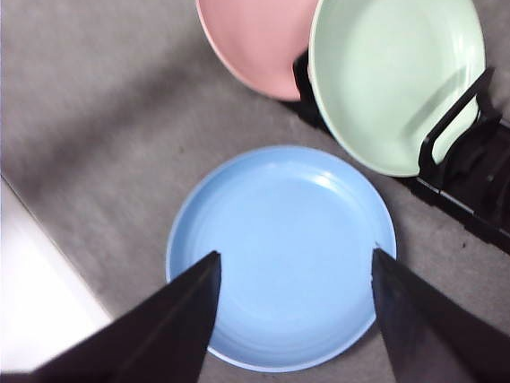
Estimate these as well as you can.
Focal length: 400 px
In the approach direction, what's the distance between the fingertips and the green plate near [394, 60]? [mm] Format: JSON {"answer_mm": 288}
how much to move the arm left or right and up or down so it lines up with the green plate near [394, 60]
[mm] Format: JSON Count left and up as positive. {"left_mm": -95, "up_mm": 27}
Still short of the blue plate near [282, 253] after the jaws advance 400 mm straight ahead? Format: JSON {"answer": false}
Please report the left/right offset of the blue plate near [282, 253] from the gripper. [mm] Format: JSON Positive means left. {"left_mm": 11}
